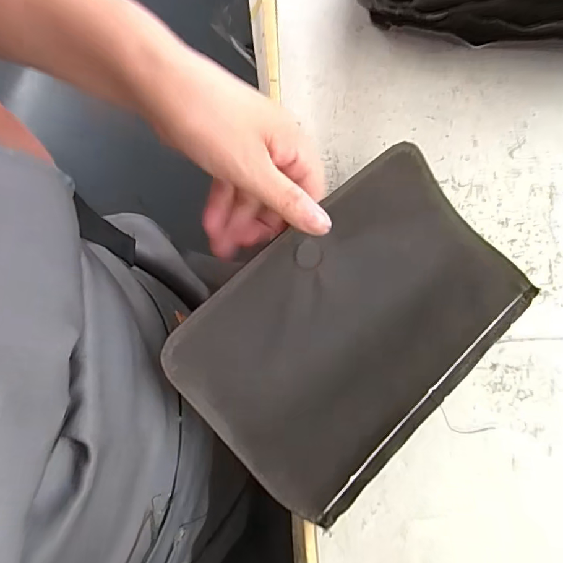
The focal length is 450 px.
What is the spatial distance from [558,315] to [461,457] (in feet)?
0.41

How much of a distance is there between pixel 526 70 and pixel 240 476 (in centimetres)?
42.6

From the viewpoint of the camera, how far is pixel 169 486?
275mm

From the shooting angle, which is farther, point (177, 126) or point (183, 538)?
point (183, 538)

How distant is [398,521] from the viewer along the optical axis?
273 millimetres

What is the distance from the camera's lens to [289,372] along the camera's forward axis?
11.37 inches

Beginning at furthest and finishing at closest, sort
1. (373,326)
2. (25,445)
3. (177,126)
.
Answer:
(373,326)
(177,126)
(25,445)

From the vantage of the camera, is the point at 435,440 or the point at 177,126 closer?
the point at 177,126

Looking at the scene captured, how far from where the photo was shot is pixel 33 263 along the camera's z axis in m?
0.18

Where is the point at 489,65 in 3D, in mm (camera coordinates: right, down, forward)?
(175, -182, 376)

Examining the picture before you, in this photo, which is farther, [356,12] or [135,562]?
[356,12]

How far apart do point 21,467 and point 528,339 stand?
1.004 ft

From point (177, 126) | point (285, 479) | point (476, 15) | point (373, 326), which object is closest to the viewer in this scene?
point (177, 126)

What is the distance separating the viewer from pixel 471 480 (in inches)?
11.10

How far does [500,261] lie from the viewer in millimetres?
322

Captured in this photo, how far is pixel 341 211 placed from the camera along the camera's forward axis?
0.952 ft

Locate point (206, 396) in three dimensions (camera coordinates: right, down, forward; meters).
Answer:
(-0.045, 0.069, 0.268)

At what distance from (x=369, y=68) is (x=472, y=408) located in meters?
0.27

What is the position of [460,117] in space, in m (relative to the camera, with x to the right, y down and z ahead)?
(0.145, -0.133, 0.364)

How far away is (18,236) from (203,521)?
263mm

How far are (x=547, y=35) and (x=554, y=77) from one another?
0.146 feet

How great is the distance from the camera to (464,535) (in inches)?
10.75

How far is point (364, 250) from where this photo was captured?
0.30 m
